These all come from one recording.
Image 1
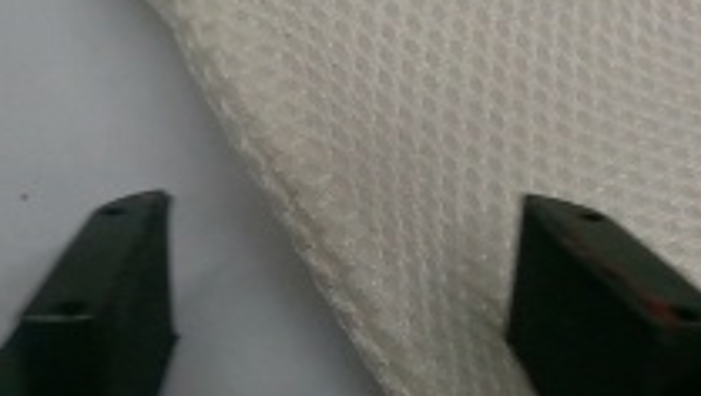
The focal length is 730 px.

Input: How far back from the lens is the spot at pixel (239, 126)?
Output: About 10.0 cm.
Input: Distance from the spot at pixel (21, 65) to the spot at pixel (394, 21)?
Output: About 6.8 cm.
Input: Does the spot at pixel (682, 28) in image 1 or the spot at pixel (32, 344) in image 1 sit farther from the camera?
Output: The spot at pixel (682, 28) in image 1.
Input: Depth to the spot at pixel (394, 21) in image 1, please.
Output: About 11.8 cm.
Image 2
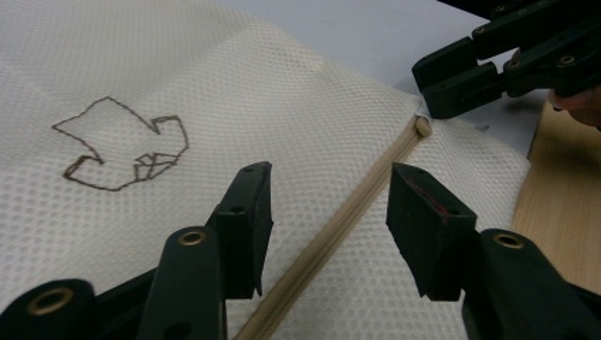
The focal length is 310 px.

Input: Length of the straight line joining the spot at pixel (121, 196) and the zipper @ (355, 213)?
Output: About 11.6 cm.
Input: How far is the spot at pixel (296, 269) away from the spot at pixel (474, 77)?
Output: About 15.0 cm.
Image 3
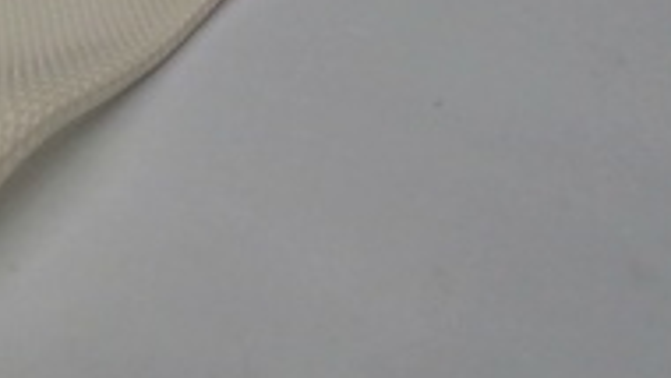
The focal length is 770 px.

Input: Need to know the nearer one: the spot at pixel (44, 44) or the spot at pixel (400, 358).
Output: The spot at pixel (400, 358).
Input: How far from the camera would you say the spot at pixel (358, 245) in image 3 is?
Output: About 21.2 cm.
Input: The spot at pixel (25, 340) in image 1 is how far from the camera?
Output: About 6.5 cm.
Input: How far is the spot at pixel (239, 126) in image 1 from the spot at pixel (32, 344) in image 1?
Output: About 4.5 cm.
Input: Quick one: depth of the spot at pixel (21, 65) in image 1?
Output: About 12.8 cm.
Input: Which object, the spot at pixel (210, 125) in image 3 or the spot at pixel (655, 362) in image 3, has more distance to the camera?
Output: The spot at pixel (210, 125) in image 3.
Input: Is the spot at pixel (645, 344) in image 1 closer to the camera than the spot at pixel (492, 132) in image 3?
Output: Yes.
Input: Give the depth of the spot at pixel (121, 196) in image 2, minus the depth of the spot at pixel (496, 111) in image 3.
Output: -11.5 cm.
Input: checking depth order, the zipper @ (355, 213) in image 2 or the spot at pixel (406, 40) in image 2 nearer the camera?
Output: The zipper @ (355, 213) in image 2.
